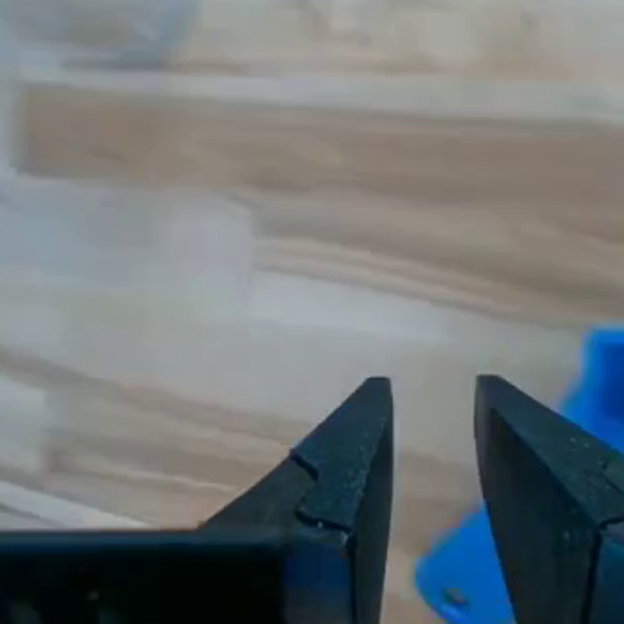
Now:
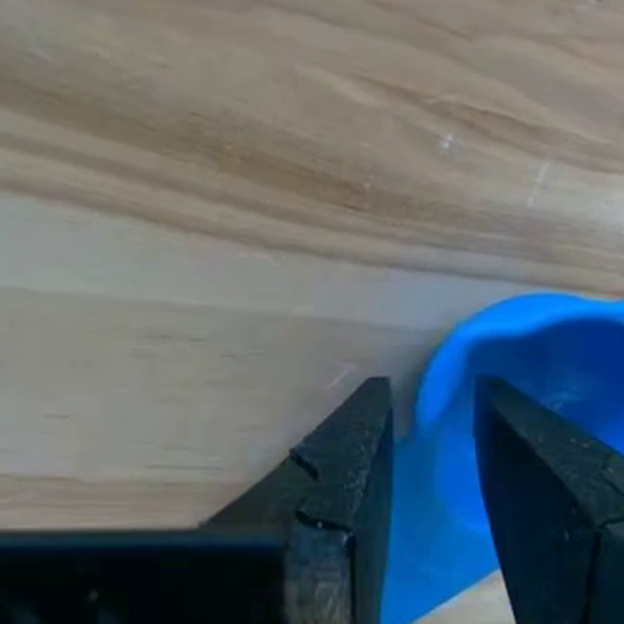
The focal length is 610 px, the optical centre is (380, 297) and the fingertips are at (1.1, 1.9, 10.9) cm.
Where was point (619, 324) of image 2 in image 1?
out of view
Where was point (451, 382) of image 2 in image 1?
[588, 396]
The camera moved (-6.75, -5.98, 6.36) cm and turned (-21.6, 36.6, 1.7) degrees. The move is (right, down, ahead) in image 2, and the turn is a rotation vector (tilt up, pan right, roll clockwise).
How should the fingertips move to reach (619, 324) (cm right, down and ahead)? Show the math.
In image 1: out of view, so can't triangulate
Depth by eye ≈ 12.0 cm
Right of the camera = (x − centre x) × depth ÷ focal length = (619 − 380) × 12.0 ÷ 610 = 4.7 cm
Down from the camera = (y − centre y) × depth ÷ focal length = (324 − 297) × 12.0 ÷ 610 = 0.5 cm
Offset = (right, down, depth) − fingertips = (4.7, 0.5, 12.0) − (1.1, 1.9, 10.9) = (3.6, -1.4, 1.1) cm
If I closed now, would that point be between the fingertips? maybe
